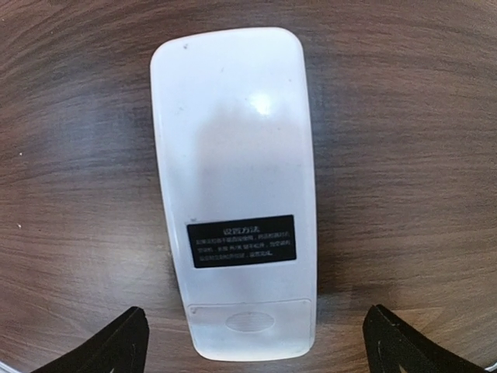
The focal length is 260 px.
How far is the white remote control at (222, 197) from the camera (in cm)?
8.7
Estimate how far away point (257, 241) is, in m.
0.088
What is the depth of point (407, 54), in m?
0.091
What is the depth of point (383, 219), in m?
0.103
